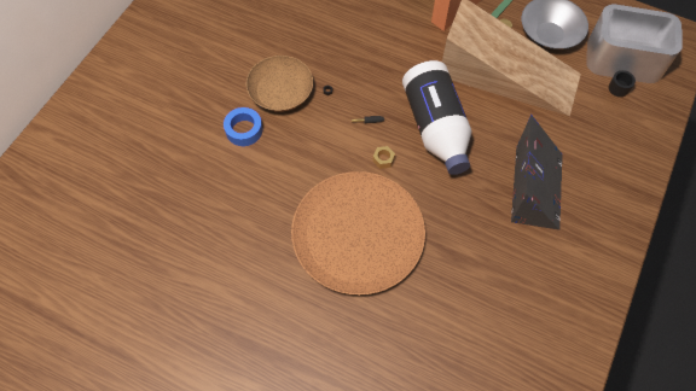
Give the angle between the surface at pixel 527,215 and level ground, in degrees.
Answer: ~90 deg
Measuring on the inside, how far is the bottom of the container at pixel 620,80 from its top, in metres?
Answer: ~0.017 meters
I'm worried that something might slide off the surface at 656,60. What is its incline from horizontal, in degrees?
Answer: ~90 deg
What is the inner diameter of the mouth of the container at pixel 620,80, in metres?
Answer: ~0.023 meters
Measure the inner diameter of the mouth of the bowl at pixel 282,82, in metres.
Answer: ~0.090 meters
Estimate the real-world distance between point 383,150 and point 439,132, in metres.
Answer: ~0.083 meters
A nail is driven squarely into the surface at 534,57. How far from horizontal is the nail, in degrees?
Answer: ~66 deg
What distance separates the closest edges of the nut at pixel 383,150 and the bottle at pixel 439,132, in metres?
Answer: ~0.040 meters
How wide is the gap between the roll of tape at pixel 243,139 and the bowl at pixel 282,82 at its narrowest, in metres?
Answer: ~0.009 meters
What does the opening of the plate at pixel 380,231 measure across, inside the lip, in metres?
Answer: ~0.163 meters
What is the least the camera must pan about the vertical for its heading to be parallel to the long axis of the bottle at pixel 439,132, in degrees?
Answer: ~15 deg
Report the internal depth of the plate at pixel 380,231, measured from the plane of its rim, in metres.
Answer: ~0.010 meters
